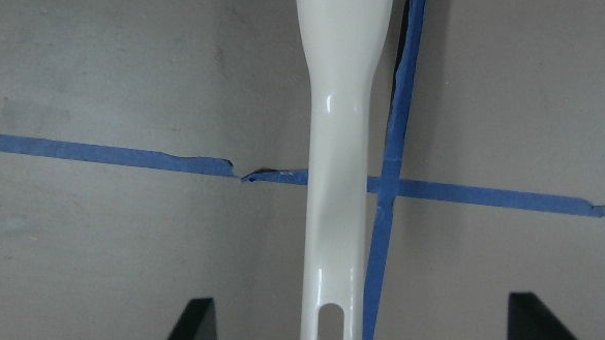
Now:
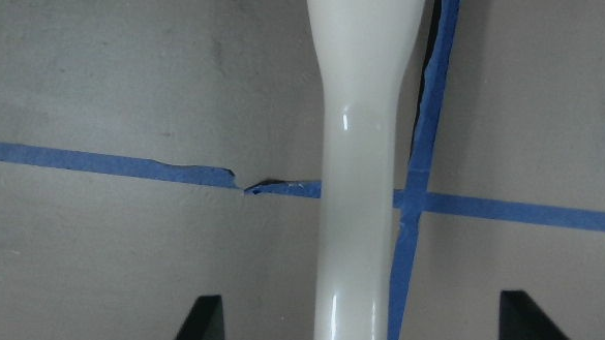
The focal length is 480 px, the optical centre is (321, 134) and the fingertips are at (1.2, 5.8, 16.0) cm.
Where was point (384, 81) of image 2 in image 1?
[359, 77]
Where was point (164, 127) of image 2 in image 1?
[172, 123]
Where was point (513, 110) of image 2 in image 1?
[471, 106]
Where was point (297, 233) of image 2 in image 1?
[287, 216]
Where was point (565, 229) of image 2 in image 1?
[519, 211]
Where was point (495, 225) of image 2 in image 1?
[459, 208]
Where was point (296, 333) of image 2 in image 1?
[286, 309]
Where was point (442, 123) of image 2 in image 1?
[411, 118]
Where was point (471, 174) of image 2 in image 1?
[437, 162]
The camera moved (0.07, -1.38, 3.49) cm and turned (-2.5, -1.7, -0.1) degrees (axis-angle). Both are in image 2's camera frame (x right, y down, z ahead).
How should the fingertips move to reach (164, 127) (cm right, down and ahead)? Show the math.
Match in image 1: (172, 123)
Lens distortion: small
Corrected for the turn = (172, 123) rotated by (2.5, 1.7, 0.1) degrees = (187, 102)
Disparity in y = 102 - 127 = -25 px
Pixels from centre = 102 - 134 = -32 px
Depth = (focal length * move down - pixels from centre * move ahead) / disparity = (480 * (-1.38) - (-32) * 3.49) / (-25) = (-662.4 - (-111.68)) / (-25) = -550.72 / (-25) = 22.0 cm
Right of the camera = (x - centre x) * depth / focal length = (164 - 321) * 22.0 / 480 = -7.2 cm
Down from the camera = (y - centre y) * depth / focal length = (127 - 134) * 22.0 / 480 = -0.3 cm
From the fingertips = (right, down, depth) - fingertips = (-7.2, -0.3, 22.0) - (1.2, 5.8, 16.0) = (-8.4, -6.1, 6.0) cm
Between the fingers? no
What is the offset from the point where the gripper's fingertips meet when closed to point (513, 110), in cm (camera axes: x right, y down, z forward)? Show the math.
Match in image 1: (471, 106)
Lens distortion: small
Corrected for the turn = (471, 106) rotated by (2.5, 1.7, 0.1) degrees = (487, 85)
Disparity in x = 487 - 513 = -26 px
Pixels from centre = 487 - 321 = 166 px
Depth = (focal length * move right - pixels from centre * move ahead) / disparity = (480 * 0.07 - 166 * 3.49) / (-26) = (33.6 - 579.34) / (-26) = -545.74 / (-26) = 21.0 cm
Right of the camera = (x - centre x) * depth / focal length = (513 - 321) * 21.0 / 480 = 8.4 cm
Down from the camera = (y - centre y) * depth / focal length = (110 - 134) * 21.0 / 480 = -1.1 cm
From the fingertips = (right, down, depth) - fingertips = (8.4, -1.1, 21.0) - (1.2, 5.8, 16.0) = (7.2, -6.9, 5.0) cm
Between the fingers? no
